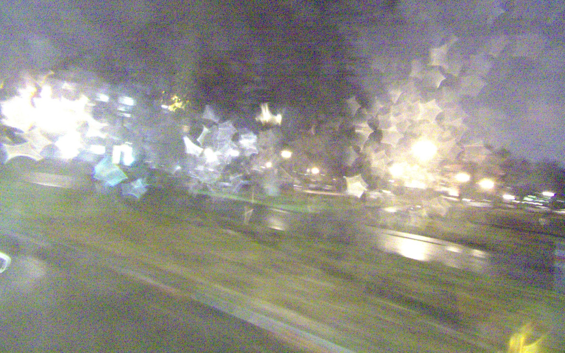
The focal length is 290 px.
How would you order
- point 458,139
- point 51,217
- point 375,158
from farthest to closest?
point 375,158 > point 458,139 > point 51,217

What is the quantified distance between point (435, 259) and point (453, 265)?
18.7 inches

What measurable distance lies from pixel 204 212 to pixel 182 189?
21.7 feet

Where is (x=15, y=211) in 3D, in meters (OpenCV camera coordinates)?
(-5.94, 0.58, 6.43)

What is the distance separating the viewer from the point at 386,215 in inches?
593

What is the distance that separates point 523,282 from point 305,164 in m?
23.2

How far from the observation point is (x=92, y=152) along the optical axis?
4686 centimetres

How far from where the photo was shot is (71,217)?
6.28m

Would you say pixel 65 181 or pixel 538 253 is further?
pixel 65 181

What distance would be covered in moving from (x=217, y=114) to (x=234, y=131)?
2775 millimetres

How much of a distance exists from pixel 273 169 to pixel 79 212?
1104 centimetres

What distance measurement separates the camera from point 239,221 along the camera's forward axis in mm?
8480

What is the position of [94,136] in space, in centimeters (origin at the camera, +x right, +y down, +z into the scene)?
(-3056, -738, 4674)

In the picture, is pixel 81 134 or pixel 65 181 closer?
pixel 65 181

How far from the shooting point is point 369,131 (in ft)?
80.8

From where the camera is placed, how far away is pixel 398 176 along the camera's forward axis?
61.2 meters

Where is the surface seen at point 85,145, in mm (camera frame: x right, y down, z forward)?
(-31704, -5963, 46326)

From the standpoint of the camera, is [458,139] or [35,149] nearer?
[458,139]

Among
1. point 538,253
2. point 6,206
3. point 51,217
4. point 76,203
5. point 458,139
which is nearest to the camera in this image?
point 51,217

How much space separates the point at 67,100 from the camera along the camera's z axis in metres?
44.8

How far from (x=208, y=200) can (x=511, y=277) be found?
10.3 meters

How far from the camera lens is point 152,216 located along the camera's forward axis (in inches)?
276

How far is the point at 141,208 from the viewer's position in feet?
29.3
